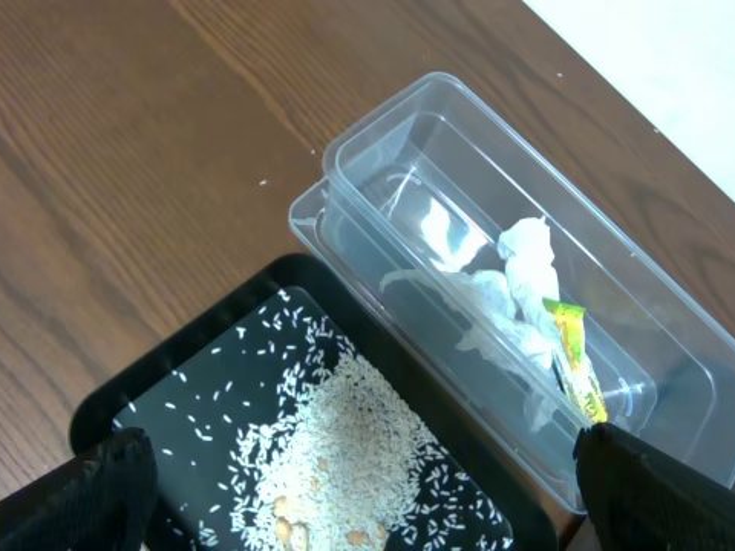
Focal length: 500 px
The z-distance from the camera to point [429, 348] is 14.9 inches.
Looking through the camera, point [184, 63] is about 16.9 inches away.
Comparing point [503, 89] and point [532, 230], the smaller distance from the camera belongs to point [532, 230].
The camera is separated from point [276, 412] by 13.4 inches.
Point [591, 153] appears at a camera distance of 20.5 inches.
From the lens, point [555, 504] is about 14.5 inches away.
